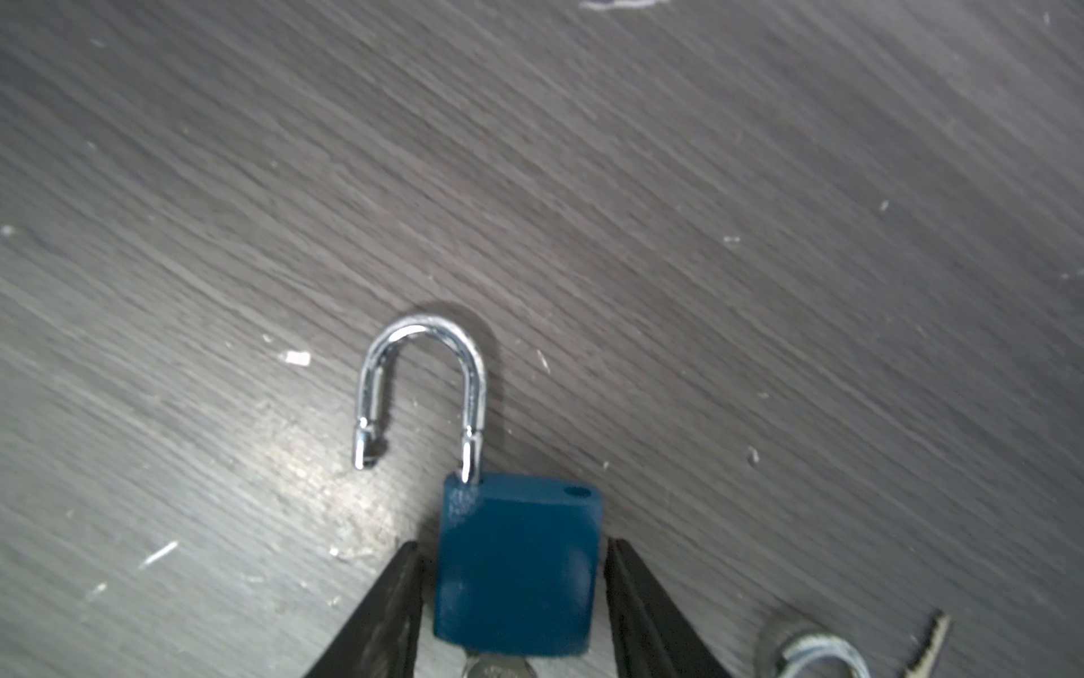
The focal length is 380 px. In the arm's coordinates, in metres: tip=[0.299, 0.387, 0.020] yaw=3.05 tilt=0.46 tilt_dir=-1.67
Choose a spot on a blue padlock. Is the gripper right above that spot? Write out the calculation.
Blue padlock: pixel (521, 526)
Spot straight below the gripper: (513, 560)
Offset right in the picture: about 0.002 m
Offset up in the picture: about 0.012 m
Picture right, in the arm's axes = (cos(yaw), sin(yaw)) = (cos(3.05), sin(3.05)) = (-0.996, 0.091)
Picture up, in the arm's axes = (-sin(yaw), cos(yaw)) = (-0.091, -0.996)
Move = offset right * picture right + offset up * picture up = 0.002 * (-0.996, 0.091) + 0.012 * (-0.091, -0.996) = (-0.003, -0.012) m
New position = tip + move = (0.299, 0.387) + (-0.003, -0.012) = (0.296, 0.375) m
Distance to move = sqrt((-0.003)^2 + (-0.012)^2) = 0.012 m
Lined up (within 0.02 m)? 0.012 < 0.02, so yes
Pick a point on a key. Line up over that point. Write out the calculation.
Key: pixel (943, 622)
Spot straight below the gripper: (513, 560)
Offset right in the picture: about 0.121 m
Offset up in the picture: about -0.023 m
Picture right, in the arm's axes = (cos(yaw), sin(yaw)) = (cos(3.05), sin(3.05)) = (-0.996, 0.091)
Picture up, in the arm's axes = (-sin(yaw), cos(yaw)) = (-0.091, -0.996)
Move = offset right * picture right + offset up * picture up = 0.121 * (-0.996, 0.091) + (-0.023) * (-0.091, -0.996) = (-0.118, 0.034) m
New position = tip + move = (0.299, 0.387) + (-0.118, 0.034) = (0.181, 0.421) m
Distance to move = sqrt((-0.118)^2 + 0.034^2) = 0.123 m
Lined up to begin with (within 0.02 m)? 0.123 >= 0.02, so no
